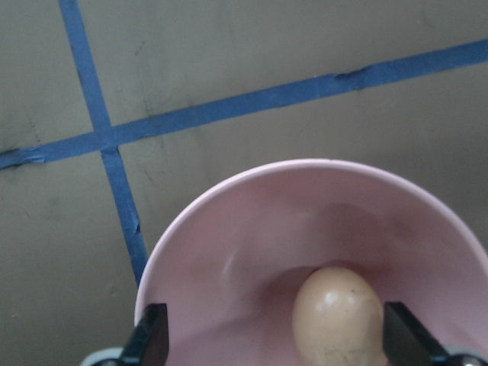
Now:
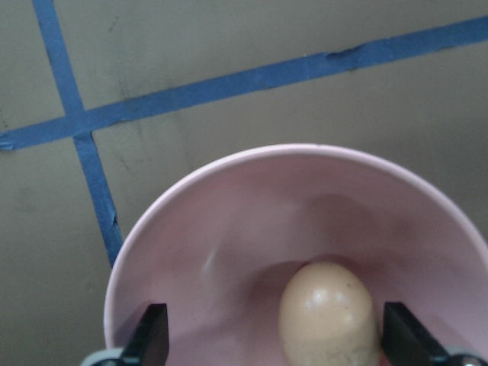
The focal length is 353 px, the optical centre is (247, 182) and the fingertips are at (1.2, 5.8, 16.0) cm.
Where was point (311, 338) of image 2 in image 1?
[323, 338]
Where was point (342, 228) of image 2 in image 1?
[351, 235]
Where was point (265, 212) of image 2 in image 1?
[279, 220]
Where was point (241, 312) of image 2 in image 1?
[257, 314]
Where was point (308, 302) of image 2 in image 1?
[319, 304]
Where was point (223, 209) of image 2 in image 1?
[241, 218]
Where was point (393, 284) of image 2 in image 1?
[401, 288]
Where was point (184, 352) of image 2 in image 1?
[201, 352]
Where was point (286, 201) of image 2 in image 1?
[298, 211]
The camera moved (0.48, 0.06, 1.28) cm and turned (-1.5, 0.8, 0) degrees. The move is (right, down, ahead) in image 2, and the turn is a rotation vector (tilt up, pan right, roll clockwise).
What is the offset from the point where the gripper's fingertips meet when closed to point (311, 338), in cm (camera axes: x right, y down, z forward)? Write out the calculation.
Match in image 1: (323, 338)
Lens distortion: small, but the point shifts too little to triangulate reliably
Depth by eye ≈ 13.7 cm
Right of the camera = (x - centre x) · depth / focal length = (311 - 247) · 13.7 / 353 = 2.5 cm
Down from the camera = (y - centre y) · depth / focal length = (338 - 182) · 13.7 / 353 = 6.1 cm
Offset = (right, down, depth) - fingertips = (2.5, 6.1, 13.7) - (1.2, 5.8, 16.0) = (1.3, 0.3, -2.3) cm
Between the fingers? yes
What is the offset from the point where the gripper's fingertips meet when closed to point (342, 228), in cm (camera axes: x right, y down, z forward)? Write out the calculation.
Match in image 1: (351, 235)
Lens distortion: small
With the camera's turn undone = (351, 235) rotated by (1.5, -0.8, 0) degrees = (345, 225)
Disparity in x = 345 - 342 = 3 px, too small to triangulate
Depth by eye ≈ 15.9 cm
Right of the camera = (x - centre x) · depth / focal length = (342 - 247) · 15.9 / 353 = 4.3 cm
Down from the camera = (y - centre y) · depth / focal length = (228 - 182) · 15.9 / 353 = 2.1 cm
Offset = (right, down, depth) - fingertips = (4.3, 2.1, 15.9) - (1.2, 5.8, 16.0) = (3.1, -3.7, -0.1) cm
Between the fingers? no
